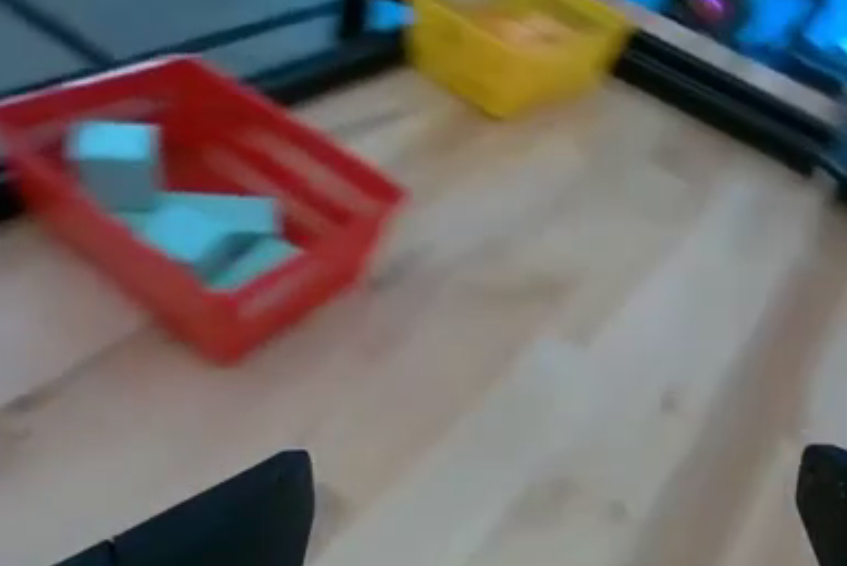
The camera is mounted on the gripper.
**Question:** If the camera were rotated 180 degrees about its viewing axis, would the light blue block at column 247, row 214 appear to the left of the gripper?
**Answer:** no

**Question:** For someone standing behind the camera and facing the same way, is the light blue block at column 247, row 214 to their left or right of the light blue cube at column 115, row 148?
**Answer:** right

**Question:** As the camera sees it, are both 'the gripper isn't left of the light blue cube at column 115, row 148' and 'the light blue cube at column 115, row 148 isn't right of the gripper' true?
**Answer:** yes

